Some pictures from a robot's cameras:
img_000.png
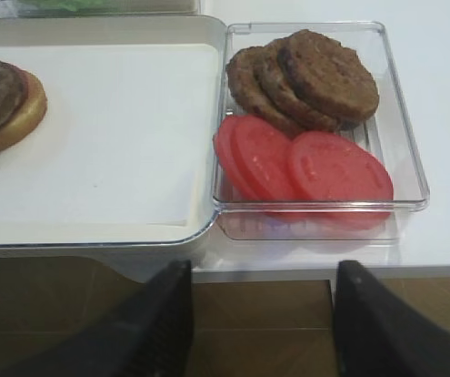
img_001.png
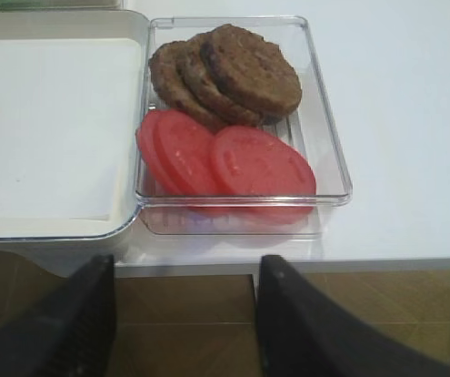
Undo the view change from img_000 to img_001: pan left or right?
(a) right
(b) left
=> b
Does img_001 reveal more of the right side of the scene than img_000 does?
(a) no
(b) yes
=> b
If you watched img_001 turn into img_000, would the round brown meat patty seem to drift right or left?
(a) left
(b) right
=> b
